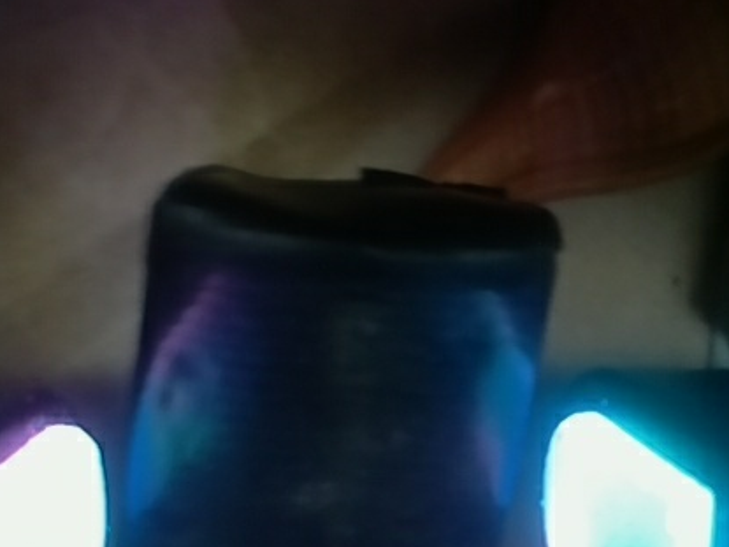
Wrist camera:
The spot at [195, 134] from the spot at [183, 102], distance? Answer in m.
0.005 metres.
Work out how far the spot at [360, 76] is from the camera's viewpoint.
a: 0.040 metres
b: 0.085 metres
b
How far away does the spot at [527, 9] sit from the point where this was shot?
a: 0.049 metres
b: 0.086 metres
b
